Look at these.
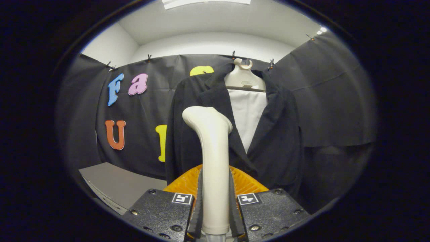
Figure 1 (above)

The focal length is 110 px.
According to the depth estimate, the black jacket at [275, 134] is 0.260m from the camera.
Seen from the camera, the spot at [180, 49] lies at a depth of 0.745m.
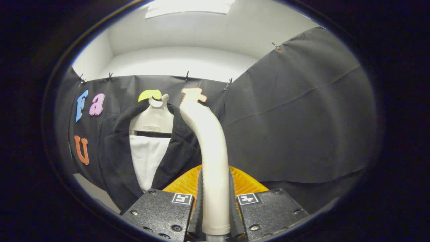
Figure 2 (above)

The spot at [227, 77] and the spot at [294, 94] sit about 0.822m from each other.
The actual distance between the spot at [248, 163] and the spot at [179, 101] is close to 0.665m.
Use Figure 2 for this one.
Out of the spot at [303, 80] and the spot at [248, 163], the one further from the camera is the spot at [248, 163].
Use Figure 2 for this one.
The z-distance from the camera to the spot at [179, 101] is 0.767m.
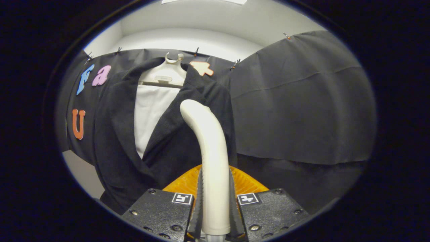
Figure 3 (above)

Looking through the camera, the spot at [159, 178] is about 0.191m away.
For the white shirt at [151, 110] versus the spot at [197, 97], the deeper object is the spot at [197, 97].
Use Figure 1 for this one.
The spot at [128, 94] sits 0.643m from the camera.
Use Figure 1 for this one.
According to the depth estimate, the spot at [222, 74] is 0.278m from the camera.
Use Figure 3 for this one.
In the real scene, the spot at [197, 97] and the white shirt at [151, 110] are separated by 0.116m, point to point.
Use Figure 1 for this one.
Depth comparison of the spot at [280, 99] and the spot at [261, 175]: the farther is the spot at [280, 99].
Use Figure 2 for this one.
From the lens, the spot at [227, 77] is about 1.010m away.
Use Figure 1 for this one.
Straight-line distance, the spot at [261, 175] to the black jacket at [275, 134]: 0.132m.
